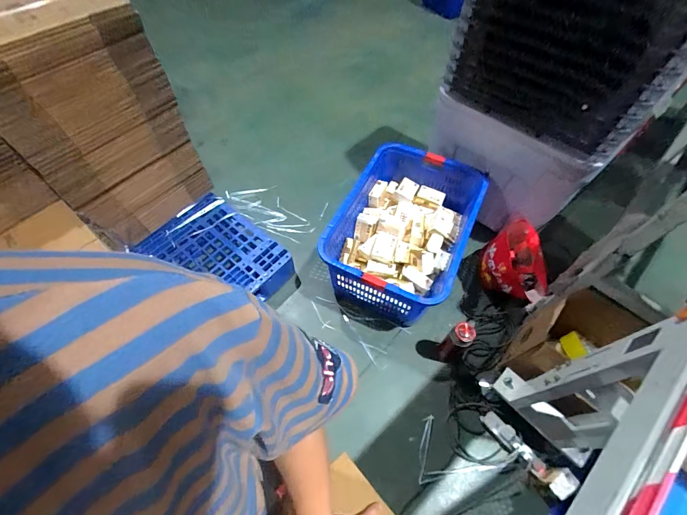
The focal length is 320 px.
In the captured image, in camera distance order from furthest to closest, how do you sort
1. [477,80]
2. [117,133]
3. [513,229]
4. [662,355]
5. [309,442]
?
[513,229]
[477,80]
[117,133]
[662,355]
[309,442]

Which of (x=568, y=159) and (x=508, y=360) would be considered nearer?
(x=568, y=159)

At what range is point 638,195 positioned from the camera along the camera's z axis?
1.251 m

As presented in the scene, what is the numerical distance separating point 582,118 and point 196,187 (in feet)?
4.878

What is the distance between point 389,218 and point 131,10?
3.550 ft

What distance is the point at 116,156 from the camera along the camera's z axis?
3.671 ft

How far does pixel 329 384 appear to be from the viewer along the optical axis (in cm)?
30.3

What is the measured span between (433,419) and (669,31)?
1318 mm

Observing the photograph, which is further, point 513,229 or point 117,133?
point 513,229

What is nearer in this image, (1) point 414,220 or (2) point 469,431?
(2) point 469,431

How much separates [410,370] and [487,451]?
1.227ft

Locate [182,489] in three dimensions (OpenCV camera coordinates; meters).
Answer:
(-0.094, 0.136, 0.189)

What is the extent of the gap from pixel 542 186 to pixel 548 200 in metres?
0.061

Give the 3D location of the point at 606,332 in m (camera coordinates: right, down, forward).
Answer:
(0.826, 0.235, 1.016)

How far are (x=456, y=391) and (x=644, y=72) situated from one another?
1.157 meters

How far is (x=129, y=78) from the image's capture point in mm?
951

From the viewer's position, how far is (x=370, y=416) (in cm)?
126.8

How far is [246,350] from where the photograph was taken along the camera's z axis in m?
0.210

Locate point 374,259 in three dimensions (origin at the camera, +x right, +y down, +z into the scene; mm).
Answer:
(135, 9, 1393)

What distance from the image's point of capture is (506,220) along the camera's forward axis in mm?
1457

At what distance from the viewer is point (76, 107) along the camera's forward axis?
903mm

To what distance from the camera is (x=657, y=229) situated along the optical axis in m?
0.788

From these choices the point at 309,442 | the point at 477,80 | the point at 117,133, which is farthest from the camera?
the point at 477,80
